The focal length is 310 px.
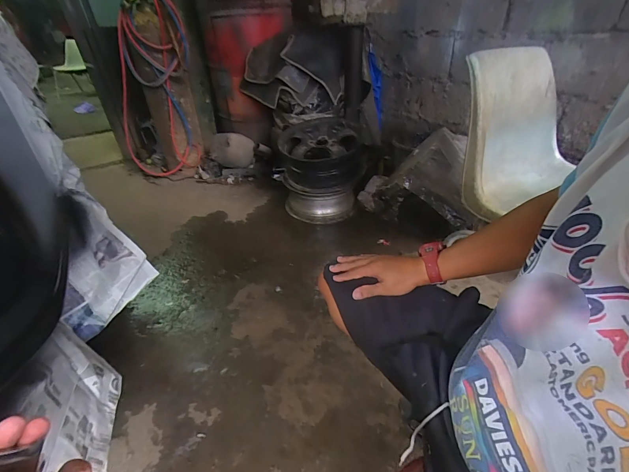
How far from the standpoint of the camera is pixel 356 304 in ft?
1.952

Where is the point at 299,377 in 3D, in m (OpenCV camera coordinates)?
(-0.042, 0.393, 0.858)

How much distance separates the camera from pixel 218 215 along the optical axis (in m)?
1.597

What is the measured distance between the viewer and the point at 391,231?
139.6cm

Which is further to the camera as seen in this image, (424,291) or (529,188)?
(529,188)

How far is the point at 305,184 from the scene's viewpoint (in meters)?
1.419

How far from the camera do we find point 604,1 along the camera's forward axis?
43.22 inches

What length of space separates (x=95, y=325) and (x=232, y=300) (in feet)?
1.372

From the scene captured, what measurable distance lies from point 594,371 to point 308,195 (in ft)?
4.163

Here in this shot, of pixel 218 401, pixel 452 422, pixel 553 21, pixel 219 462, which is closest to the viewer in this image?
pixel 452 422

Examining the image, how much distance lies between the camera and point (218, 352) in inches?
36.65

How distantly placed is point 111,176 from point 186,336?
1.486m

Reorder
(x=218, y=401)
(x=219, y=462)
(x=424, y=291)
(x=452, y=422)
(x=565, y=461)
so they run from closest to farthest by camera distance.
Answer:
1. (x=565, y=461)
2. (x=452, y=422)
3. (x=424, y=291)
4. (x=219, y=462)
5. (x=218, y=401)

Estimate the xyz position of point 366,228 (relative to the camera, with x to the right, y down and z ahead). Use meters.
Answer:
(0.244, -0.034, 1.438)

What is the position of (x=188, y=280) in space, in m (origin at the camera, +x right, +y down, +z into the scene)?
(-0.488, 0.171, 1.195)

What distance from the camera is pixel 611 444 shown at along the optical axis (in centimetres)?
21.6

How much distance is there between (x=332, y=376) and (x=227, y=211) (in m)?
1.089

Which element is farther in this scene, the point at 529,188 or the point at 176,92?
the point at 176,92

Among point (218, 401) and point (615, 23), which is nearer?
point (218, 401)

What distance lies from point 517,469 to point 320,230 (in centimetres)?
121.2

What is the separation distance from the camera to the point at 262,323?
39.95 inches

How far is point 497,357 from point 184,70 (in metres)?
1.881

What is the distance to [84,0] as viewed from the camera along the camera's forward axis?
1.786 m
